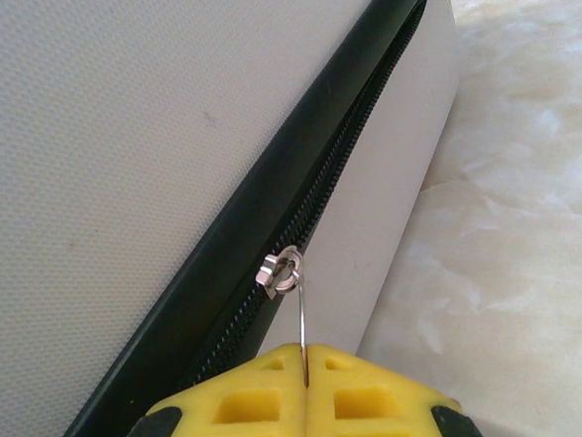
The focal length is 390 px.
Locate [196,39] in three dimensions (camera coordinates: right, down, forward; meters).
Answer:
(-0.020, -0.038, 0.083)

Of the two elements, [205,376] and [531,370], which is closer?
[205,376]

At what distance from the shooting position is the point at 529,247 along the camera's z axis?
0.553ft

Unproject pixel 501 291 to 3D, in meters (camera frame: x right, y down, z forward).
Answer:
(0.091, 0.032, 0.165)

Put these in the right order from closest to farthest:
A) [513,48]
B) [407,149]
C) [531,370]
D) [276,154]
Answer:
[276,154], [531,370], [407,149], [513,48]

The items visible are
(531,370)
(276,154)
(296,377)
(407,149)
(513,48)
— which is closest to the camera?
(296,377)

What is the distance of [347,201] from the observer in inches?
5.64

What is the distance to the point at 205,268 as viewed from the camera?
0.08 m

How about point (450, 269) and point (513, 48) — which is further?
point (513, 48)

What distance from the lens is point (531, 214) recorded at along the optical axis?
17.6 centimetres

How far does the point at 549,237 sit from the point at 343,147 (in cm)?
11.4

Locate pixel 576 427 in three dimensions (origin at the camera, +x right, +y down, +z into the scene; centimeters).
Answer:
(9.6, 7.0, 12.7)

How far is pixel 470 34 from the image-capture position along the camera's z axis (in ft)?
0.90

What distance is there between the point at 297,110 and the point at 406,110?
0.09m

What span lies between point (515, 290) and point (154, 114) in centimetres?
15.7

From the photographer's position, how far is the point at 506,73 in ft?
0.77

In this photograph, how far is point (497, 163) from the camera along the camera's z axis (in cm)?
20.2

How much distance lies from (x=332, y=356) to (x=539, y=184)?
0.16 meters

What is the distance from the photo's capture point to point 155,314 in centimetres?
7.9

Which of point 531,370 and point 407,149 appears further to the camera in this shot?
point 407,149

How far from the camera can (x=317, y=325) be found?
0.457ft

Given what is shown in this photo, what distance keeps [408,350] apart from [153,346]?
129 millimetres
